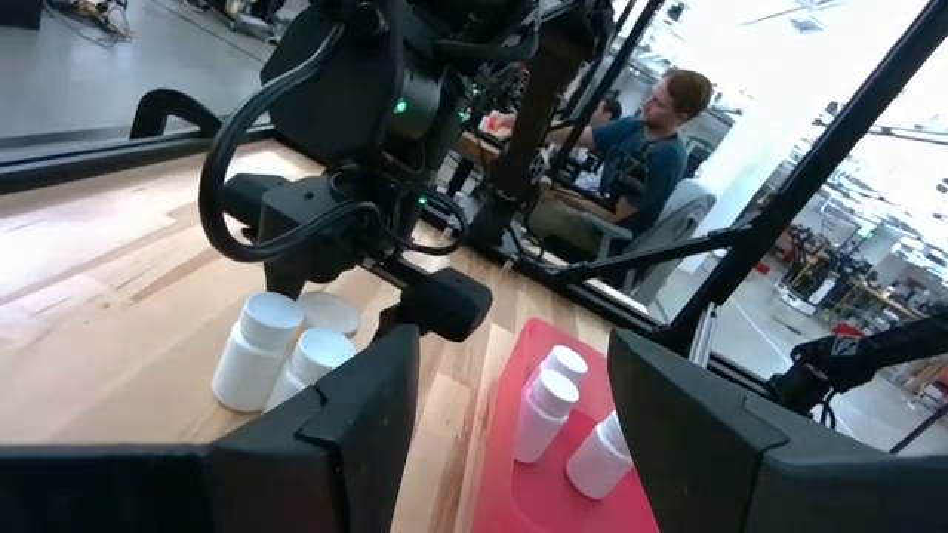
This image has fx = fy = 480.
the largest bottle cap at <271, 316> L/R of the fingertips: Left
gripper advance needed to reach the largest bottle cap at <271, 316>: 16.5 centimeters
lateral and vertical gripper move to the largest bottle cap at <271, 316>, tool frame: Left: 13.5 centimeters, down: 6.9 centimeters
